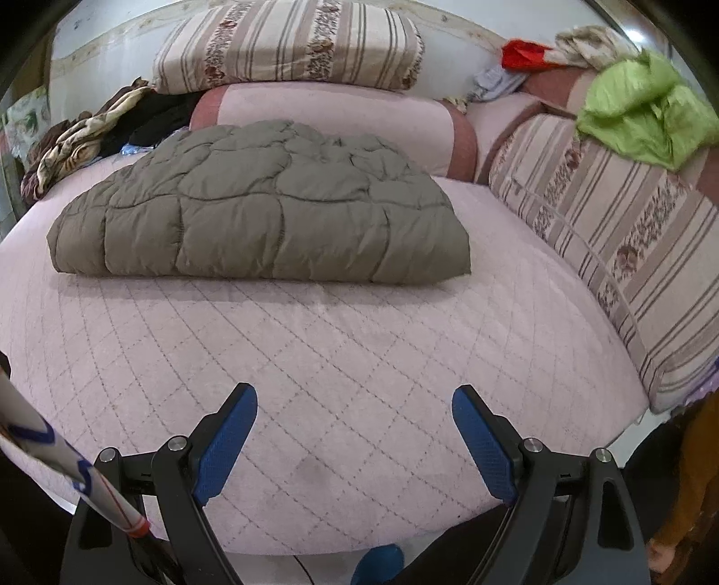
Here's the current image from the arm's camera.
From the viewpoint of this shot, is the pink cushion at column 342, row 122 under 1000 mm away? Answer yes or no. yes
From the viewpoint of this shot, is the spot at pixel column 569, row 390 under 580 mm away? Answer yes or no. yes
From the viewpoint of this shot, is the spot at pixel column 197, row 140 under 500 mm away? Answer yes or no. yes
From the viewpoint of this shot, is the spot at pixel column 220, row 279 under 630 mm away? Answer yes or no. yes
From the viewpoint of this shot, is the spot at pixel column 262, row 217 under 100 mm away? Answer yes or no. no
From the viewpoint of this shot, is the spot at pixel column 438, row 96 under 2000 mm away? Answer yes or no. yes
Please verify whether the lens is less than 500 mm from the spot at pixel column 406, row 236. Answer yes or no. yes
